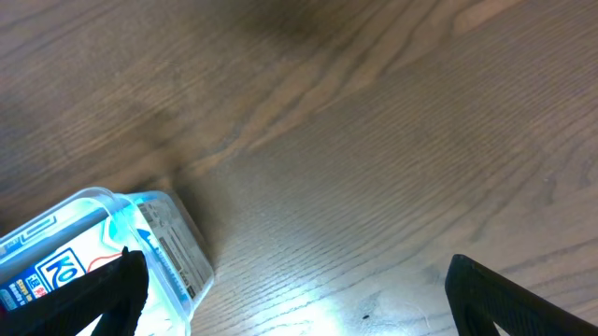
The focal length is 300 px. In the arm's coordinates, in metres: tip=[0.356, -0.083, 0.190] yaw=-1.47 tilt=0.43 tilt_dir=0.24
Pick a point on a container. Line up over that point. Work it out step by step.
Container: at (76, 237)
Where the gripper would land: (310, 203)
Error right in the image ≈ -0.217 m
Error up in the image ≈ -0.031 m
Image right, in the arm's axes = (cos(yaw), sin(yaw)) = (cos(-1.47), sin(-1.47)) = (0.101, -0.995)
Image up, in the arm's axes = (-sin(yaw), cos(yaw)) = (0.995, 0.101)
Move = error right × image right + error up × image up = -0.217 × (0.101, -0.995) + (-0.031) × (0.995, 0.101) = (-0.053, 0.213) m
New position = tip + move = (0.356, -0.083) + (-0.053, 0.213) = (0.303, 0.130) m
Distance to move = √((-0.053)² + 0.213²) = 0.219 m
Lined up before moving (within 0.02 m)? 0.219 ≥ 0.02, so no
